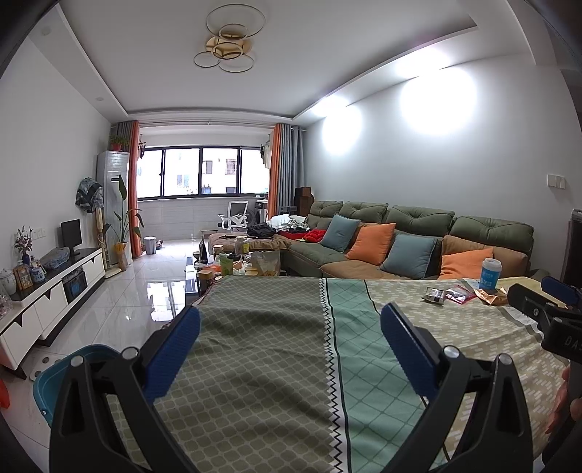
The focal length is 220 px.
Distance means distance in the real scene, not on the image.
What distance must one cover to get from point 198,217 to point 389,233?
3800 millimetres

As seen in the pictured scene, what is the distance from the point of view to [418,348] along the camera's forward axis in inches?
2.70

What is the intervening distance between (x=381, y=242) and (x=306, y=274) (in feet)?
2.325

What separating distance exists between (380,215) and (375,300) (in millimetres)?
1815

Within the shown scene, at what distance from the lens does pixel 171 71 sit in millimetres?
1614

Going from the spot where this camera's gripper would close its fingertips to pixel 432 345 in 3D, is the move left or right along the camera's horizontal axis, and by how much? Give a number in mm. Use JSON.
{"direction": "right", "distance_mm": 54}

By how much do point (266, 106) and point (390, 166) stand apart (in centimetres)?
207.0

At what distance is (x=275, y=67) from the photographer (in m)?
1.835

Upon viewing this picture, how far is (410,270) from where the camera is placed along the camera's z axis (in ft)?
4.493

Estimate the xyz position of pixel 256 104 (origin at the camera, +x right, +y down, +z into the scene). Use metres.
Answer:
(-0.522, -2.016, 2.836)

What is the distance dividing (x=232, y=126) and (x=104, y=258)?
290.7cm

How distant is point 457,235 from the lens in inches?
49.52

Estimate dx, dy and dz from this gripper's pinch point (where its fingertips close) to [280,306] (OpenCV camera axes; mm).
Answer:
(-18, 65, 205)

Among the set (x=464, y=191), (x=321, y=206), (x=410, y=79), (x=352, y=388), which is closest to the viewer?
(x=352, y=388)

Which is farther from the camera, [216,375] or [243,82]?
[243,82]

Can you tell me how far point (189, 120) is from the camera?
10.047ft

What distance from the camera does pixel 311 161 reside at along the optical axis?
354.6cm

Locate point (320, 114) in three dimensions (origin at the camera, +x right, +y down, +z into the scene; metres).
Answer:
(0.429, -1.962, 3.042)

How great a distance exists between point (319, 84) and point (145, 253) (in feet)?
11.927

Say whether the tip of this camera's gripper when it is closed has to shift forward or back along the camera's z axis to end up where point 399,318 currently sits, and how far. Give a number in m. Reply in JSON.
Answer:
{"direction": "back", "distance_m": 0.044}

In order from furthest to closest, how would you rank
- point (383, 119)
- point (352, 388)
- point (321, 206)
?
point (321, 206), point (383, 119), point (352, 388)

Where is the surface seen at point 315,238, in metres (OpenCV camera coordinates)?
(0.261, -0.030, 2.490)

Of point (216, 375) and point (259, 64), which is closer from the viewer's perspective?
point (216, 375)

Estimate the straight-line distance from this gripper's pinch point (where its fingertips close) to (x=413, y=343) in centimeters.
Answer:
7.6

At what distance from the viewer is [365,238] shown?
1865 millimetres

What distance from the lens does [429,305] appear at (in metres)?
0.340
